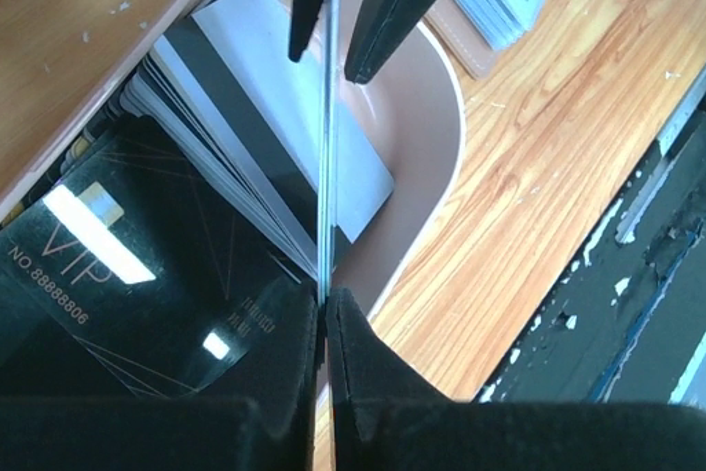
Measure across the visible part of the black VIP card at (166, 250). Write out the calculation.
True span ≈ 5.3 cm
Endpoints: (75, 338), (221, 198)
Span in the image = sqrt((221 - 75)^2 + (338 - 198)^2) = 202 px
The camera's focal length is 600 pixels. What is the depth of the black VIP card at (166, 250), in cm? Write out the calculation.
Distance = focal length * true span / span in the image = 600 * 5.3 / 202 = 15.7 cm
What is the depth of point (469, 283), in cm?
26.1
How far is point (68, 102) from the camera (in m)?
0.175
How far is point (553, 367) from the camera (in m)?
0.292
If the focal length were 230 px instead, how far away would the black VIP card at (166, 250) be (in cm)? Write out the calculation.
Distance = focal length * true span / span in the image = 230 * 5.3 / 202 = 6.0 cm
